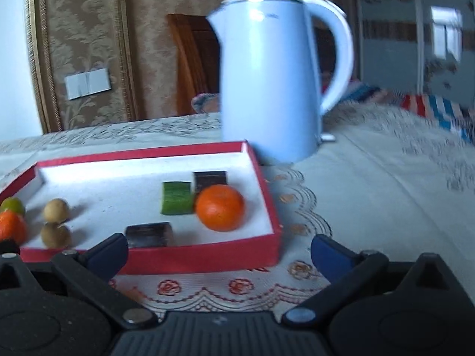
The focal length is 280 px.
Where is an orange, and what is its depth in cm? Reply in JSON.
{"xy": [220, 203], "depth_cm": 23.0}
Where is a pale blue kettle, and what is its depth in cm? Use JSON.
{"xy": [274, 103], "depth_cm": 35.1}
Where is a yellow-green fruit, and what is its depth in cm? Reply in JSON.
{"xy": [11, 203], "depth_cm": 25.4}
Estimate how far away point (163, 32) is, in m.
1.165
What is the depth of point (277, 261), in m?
0.199
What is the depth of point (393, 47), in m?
2.659
